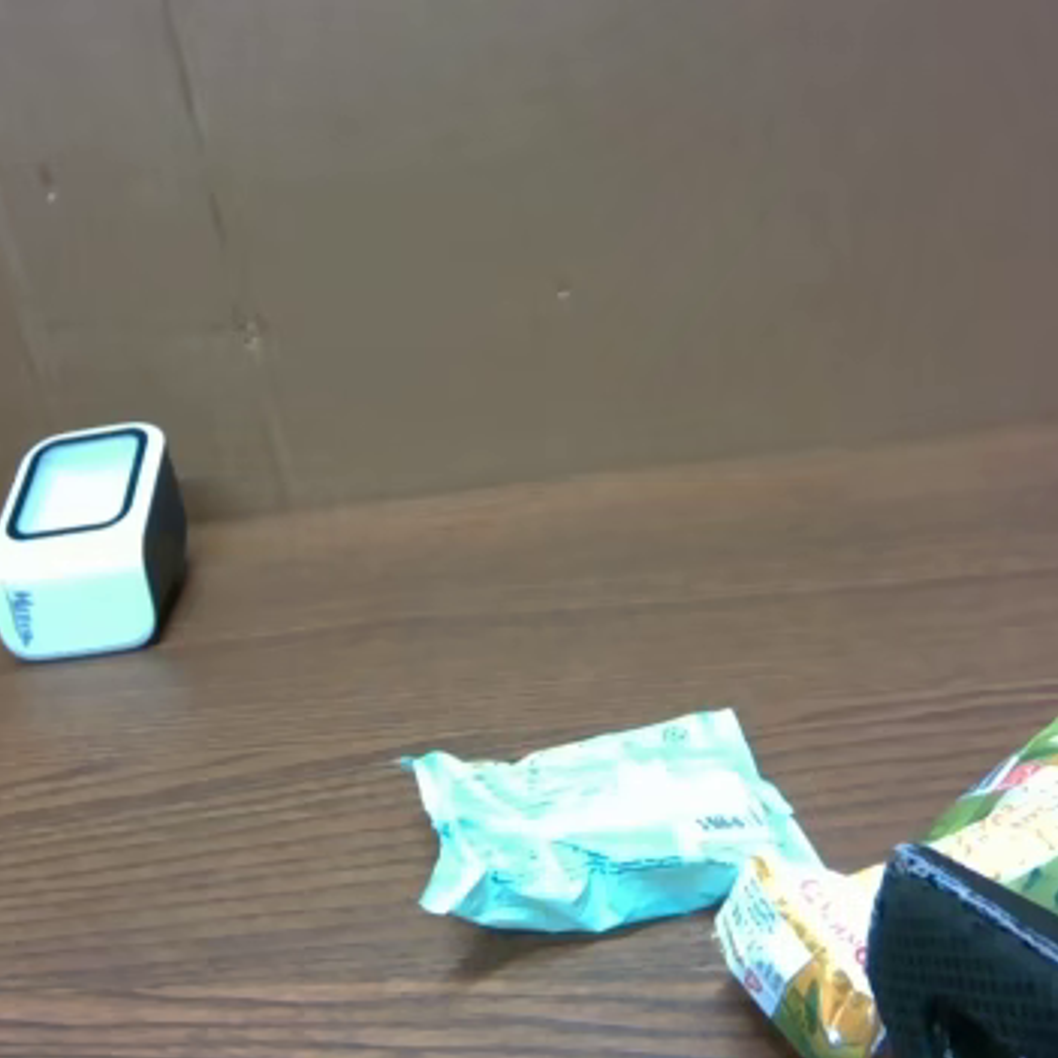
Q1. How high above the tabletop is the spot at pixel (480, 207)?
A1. 17 cm.

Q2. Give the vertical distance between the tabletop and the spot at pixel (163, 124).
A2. 25 cm.

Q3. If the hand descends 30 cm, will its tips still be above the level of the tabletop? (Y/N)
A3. N.

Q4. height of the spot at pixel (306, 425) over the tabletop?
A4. 6 cm.

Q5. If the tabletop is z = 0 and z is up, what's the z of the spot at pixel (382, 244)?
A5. 16 cm.

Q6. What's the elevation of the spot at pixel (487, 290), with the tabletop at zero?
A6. 13 cm.

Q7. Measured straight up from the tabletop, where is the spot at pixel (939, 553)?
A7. 0 cm.

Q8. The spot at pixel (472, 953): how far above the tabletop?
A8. 0 cm.

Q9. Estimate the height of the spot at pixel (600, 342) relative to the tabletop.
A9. 8 cm.

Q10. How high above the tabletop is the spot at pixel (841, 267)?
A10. 11 cm.

